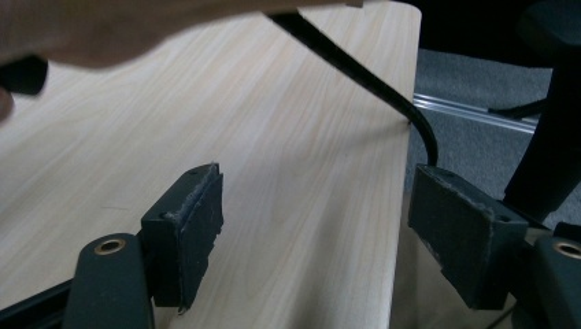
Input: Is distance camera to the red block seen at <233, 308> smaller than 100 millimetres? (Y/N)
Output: Not visible.
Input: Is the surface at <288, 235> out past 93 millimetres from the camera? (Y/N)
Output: Y.
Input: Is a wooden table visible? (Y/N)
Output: Y.
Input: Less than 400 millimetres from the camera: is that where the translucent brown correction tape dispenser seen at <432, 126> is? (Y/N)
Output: Translucent brown correction tape dispenser not visible.
